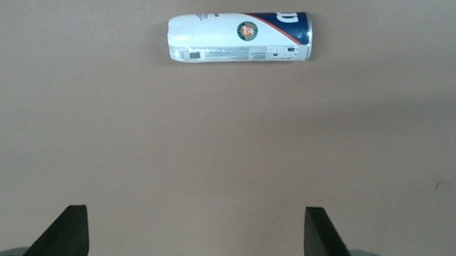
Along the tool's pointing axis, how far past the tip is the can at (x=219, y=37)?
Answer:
It's 0.384m.
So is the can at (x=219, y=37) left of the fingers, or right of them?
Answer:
Pretty sure it's right.
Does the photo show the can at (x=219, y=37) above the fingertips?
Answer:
Yes.
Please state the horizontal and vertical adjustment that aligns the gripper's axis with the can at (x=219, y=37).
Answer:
Shift 0.010m right and 0.105m up.
